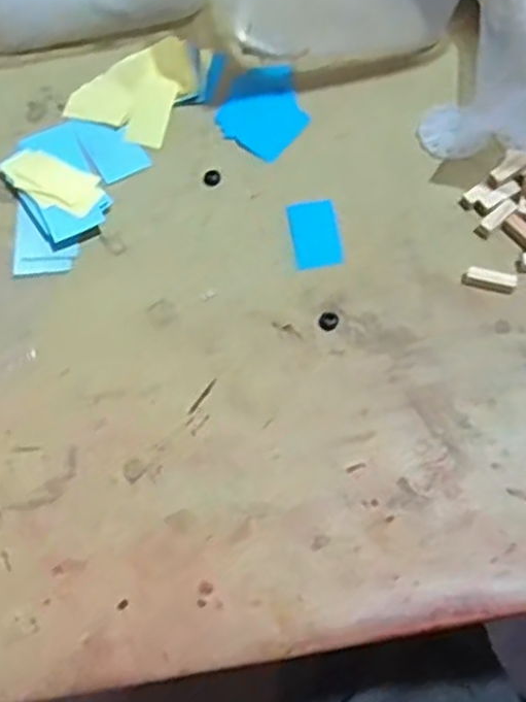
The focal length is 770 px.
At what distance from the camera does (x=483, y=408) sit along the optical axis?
1.262 feet

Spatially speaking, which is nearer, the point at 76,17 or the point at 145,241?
the point at 145,241

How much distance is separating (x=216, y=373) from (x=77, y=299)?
8.8cm

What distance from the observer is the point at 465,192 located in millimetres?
434

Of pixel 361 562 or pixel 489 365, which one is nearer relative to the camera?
pixel 361 562

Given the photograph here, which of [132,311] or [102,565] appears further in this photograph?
[132,311]

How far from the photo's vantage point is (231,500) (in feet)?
1.20

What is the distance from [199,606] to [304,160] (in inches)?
10.04

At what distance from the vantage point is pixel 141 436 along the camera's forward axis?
381mm

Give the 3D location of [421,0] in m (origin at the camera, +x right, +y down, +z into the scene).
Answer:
(0.105, -0.232, 0.493)

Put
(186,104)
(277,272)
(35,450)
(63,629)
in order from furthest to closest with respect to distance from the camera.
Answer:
(186,104) > (277,272) > (35,450) > (63,629)

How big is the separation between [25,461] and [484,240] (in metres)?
0.27

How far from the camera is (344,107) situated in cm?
46.8

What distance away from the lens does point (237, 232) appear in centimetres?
43.3

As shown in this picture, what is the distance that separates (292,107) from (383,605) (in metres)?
0.29

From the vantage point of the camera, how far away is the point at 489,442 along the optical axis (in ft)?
1.24

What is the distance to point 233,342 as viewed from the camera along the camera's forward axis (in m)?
0.40

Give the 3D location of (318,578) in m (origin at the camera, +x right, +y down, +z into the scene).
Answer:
(0.025, 0.100, 0.348)

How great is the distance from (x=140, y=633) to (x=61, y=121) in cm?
30.3

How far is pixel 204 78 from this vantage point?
0.47 meters

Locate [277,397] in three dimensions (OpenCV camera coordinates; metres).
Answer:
(0.007, 0.023, 0.390)

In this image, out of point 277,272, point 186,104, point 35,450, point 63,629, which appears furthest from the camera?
point 186,104

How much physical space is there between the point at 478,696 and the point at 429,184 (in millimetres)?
359
